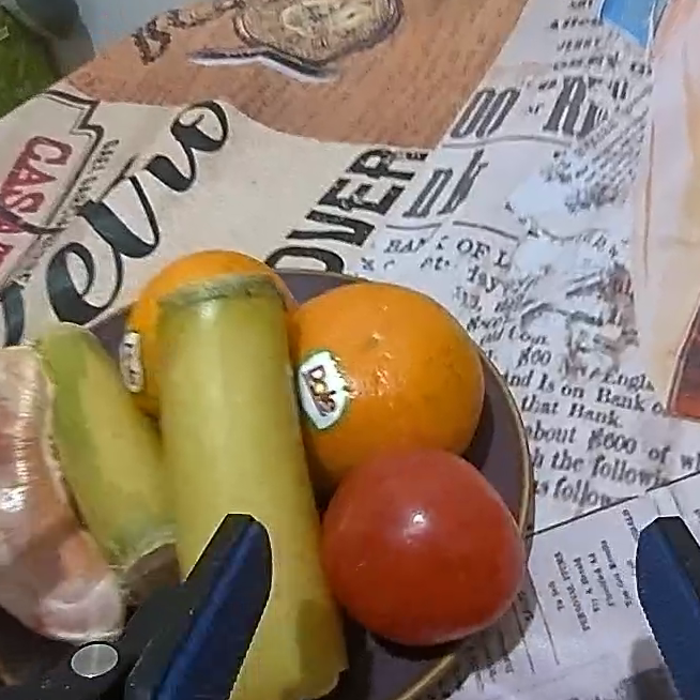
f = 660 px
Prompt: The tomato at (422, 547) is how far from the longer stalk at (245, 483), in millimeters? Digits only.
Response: 44

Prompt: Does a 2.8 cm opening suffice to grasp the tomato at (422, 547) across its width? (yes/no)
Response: no

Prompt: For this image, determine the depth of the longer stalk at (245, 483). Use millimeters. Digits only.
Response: 149

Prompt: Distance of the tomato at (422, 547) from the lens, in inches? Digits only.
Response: 5.6

